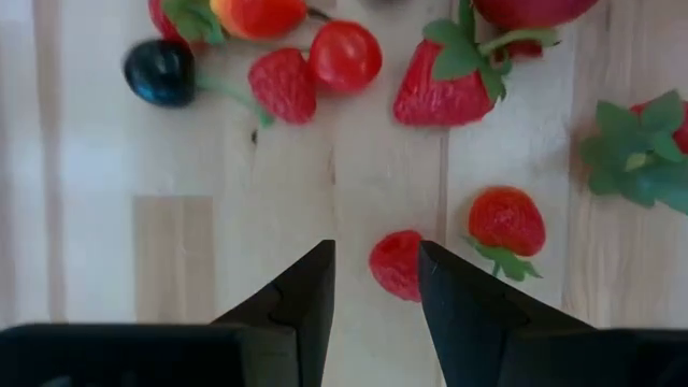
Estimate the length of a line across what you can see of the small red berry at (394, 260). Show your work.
Physical size ~ 2.3 cm
Opposite edges: (393, 295), (396, 233)
Size in the image = sqrt((396 - 393)**2 + (295 - 233)**2) = 62 px
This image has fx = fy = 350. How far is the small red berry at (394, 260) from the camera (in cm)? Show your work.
Distance from the camera = focal length * physical size / size in the image = 350 * 2.3 / 62 = 13.0 cm
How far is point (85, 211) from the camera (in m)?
0.155
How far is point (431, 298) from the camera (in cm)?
9.2
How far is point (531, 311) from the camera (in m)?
0.063
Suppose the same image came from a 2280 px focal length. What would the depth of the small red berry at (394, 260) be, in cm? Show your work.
Distance from the camera = focal length * physical size / size in the image = 2280 * 2.3 / 62 = 84.6 cm
